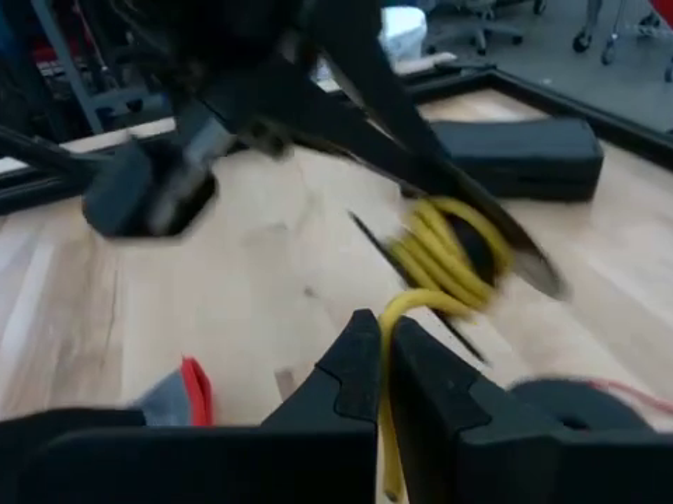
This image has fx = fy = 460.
| the surface at [24, 27]–the surface at [32, 172] distance | 75.9 inches |
| the surface at [63, 177]–the surface at [512, 353] distance | 18.4 inches |
| the surface at [77, 126]–the surface at [23, 72] distance | 13.2 inches |
| depth of the surface at [77, 126] | 85.9 inches |
| relative depth the surface at [512, 353] wrt the surface at [450, 406] | 7.4 inches |
| farther from camera (the surface at [23, 72] vs the surface at [32, 172]) | The surface at [23, 72] |
| depth reading for the surface at [63, 177] | 18.8 inches |
